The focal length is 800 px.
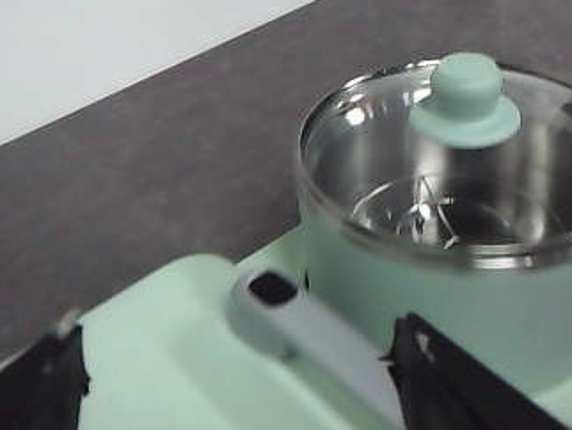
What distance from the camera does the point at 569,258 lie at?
34.3 centimetres

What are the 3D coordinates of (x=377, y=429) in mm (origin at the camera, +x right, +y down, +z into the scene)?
(37, 87, 340)

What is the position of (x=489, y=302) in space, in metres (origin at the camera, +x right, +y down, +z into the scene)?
(0.085, 0.036, 0.347)

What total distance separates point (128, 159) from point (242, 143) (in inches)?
3.72

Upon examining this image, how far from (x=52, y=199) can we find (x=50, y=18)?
0.163 meters

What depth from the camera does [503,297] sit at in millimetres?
346

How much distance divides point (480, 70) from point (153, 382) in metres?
0.205

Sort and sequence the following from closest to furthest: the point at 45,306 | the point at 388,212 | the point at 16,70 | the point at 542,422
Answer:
the point at 542,422 → the point at 388,212 → the point at 45,306 → the point at 16,70

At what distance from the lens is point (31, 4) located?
64.8 centimetres

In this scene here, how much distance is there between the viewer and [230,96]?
0.716 metres

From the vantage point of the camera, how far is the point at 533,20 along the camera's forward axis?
0.782 m

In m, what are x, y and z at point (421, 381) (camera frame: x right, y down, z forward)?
(0.017, 0.021, 0.106)

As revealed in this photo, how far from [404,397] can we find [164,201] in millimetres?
505

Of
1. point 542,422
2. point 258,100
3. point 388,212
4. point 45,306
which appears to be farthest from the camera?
point 258,100

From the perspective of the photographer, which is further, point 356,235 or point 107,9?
point 107,9

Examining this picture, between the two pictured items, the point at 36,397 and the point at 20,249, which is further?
the point at 20,249

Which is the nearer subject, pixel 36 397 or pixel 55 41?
pixel 36 397

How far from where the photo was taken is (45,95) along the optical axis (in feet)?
2.285

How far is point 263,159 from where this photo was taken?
0.640m

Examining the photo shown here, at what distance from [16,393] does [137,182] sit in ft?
1.778

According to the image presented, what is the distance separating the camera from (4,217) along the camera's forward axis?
24.02 inches

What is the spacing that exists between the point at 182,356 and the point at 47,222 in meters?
0.259

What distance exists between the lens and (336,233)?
0.370 meters
